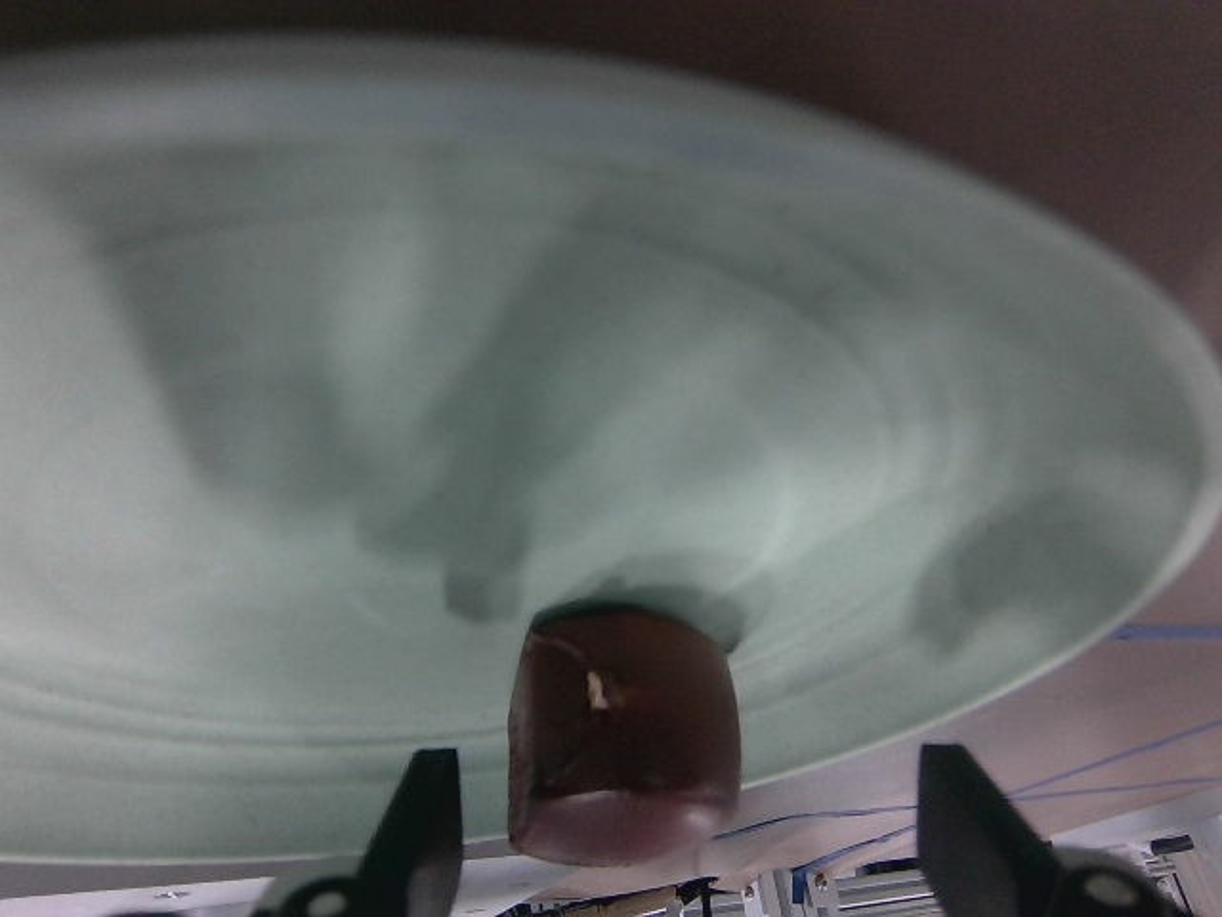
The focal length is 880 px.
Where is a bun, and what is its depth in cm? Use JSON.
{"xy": [621, 738], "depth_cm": 13.8}
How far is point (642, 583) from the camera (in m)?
0.150
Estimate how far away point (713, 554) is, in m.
0.145
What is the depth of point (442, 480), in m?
0.114
